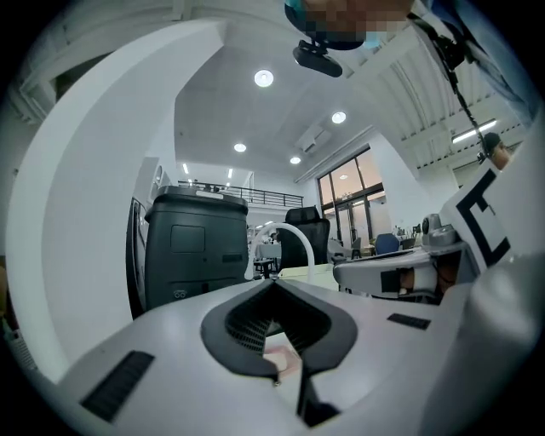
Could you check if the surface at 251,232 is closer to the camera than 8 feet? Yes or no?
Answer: No.
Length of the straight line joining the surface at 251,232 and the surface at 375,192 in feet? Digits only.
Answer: 18.2
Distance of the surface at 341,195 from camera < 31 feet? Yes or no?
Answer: Yes.
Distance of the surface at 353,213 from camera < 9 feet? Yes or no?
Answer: No.
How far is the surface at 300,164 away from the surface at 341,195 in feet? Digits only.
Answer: 8.7
